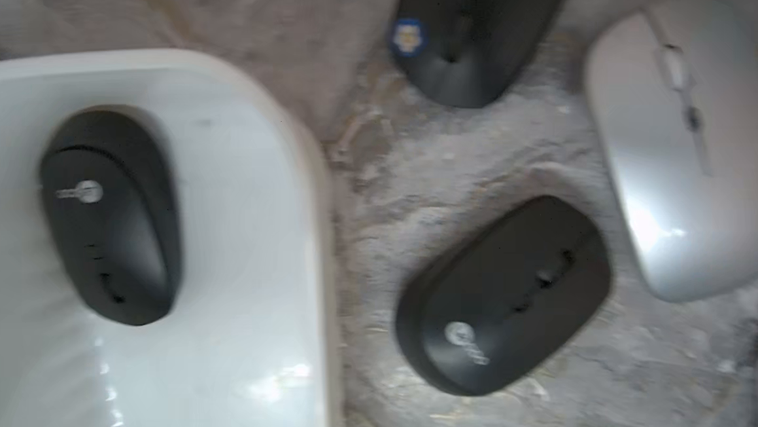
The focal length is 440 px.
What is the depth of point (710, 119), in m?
0.160
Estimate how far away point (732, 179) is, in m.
0.163
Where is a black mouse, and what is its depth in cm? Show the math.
Location: (112, 221)
Endpoints: (88, 111), (139, 325)
Span in the image = √((139 − 88)² + (325 − 111)²) = 220 px
Real span ≈ 9.6 cm
Depth = focal length × real span ÷ span in the image = 440 × 9.6 ÷ 220 = 19.2 cm
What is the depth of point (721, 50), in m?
0.159
